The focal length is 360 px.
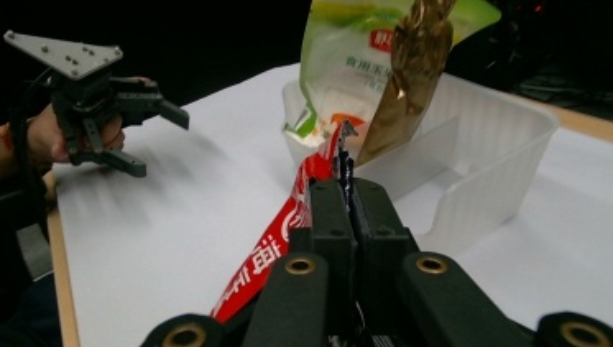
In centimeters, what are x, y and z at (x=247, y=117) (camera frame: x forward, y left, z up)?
(54.1, 8.8, 8.4)

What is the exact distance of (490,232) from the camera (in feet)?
0.967

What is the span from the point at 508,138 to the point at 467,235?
0.094m

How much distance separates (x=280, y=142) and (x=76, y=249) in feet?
0.843

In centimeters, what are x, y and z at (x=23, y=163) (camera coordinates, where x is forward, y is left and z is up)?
(41.3, 32.3, 1.1)

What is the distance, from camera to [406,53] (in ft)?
0.847

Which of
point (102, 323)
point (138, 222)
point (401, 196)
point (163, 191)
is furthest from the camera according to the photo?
point (163, 191)

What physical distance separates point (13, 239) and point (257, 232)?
0.335 meters

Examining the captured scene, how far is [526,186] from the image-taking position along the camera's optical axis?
0.915 feet

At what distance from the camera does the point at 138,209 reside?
0.407 m

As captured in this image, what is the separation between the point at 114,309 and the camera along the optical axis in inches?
11.90

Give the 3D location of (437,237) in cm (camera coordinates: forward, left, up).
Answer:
(24.6, -9.2, -4.5)

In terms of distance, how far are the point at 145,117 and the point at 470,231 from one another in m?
0.386

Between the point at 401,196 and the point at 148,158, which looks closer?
the point at 401,196

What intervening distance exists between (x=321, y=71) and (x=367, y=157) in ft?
0.326

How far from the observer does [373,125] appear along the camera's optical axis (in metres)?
0.283

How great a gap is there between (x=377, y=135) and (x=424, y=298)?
0.242 metres

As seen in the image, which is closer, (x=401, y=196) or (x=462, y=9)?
(x=462, y=9)

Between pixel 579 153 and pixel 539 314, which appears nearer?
pixel 539 314

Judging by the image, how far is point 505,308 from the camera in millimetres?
242

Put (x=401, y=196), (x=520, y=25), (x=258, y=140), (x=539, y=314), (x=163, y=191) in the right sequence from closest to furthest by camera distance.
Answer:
(x=539, y=314) < (x=401, y=196) < (x=163, y=191) < (x=258, y=140) < (x=520, y=25)

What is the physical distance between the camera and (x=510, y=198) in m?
0.273

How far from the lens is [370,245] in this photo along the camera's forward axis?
7.6 centimetres
